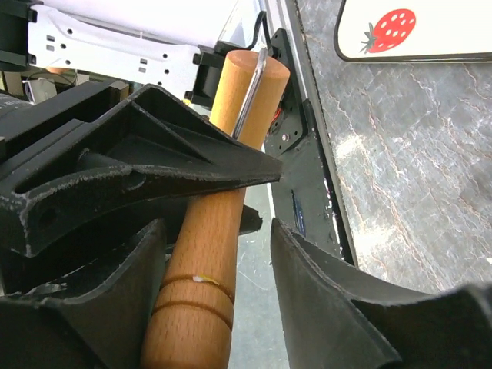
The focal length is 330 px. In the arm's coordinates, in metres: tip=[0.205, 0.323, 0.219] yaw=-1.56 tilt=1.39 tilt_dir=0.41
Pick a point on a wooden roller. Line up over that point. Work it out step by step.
Wooden roller: at (187, 341)
Where the gripper would land: (218, 223)
Offset right in the picture ≈ 0.038 m, ignoring height (the point only appears left of the landing spot because of the viewpoint)
Offset up in the picture ≈ -0.040 m
Picture right, in the arm's axes = (cos(yaw), sin(yaw)) = (cos(-1.56), sin(-1.56)) = (0.011, -1.000)
Picture up, in the arm's axes = (-sin(yaw), cos(yaw)) = (1.000, 0.011)
Move = offset right × picture right + offset up × picture up = 0.038 × (0.011, -1.000) + (-0.040) × (1.000, 0.011) = (-0.040, -0.038) m
Goal = tip + move = (0.205, 0.323) + (-0.040, -0.038) = (0.165, 0.285) m
Distance to move = √((-0.040)² + (-0.038)²) = 0.055 m
Already lined up (within 0.02 m)? 0.055 ≥ 0.02, so no
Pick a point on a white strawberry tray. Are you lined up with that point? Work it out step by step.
White strawberry tray: at (389, 30)
Where the gripper would land: (218, 223)
Offset right in the picture ≈ -0.051 m, ignoring height (the point only appears right of the landing spot because of the viewpoint)
Offset up in the picture ≈ 0.211 m
Picture right, in the arm's axes = (cos(yaw), sin(yaw)) = (cos(-1.56), sin(-1.56)) = (0.011, -1.000)
Picture up, in the arm's axes = (-sin(yaw), cos(yaw)) = (1.000, 0.011)
Move = offset right × picture right + offset up × picture up = -0.051 × (0.011, -1.000) + 0.211 × (1.000, 0.011) = (0.210, 0.053) m
Goal = tip + move = (0.205, 0.323) + (0.210, 0.053) = (0.415, 0.376) m
Distance to move = √(0.210² + 0.053²) = 0.217 m
Lined up (within 0.02 m)? 0.217 ≥ 0.02, so no
